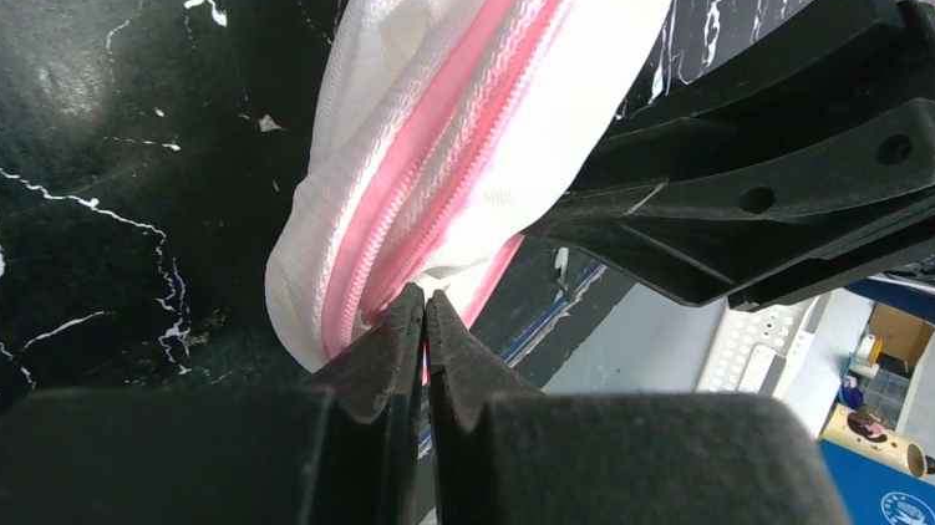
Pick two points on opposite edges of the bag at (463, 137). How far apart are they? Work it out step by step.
Physical size ≈ 6.9 cm
Opposite edges: (321, 93), (575, 173)
Apparent size = sqrt((575 - 321)^2 + (173 - 93)^2) = 266 px
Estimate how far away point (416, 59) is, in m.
0.116
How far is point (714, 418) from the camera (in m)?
0.033
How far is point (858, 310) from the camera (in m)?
2.681
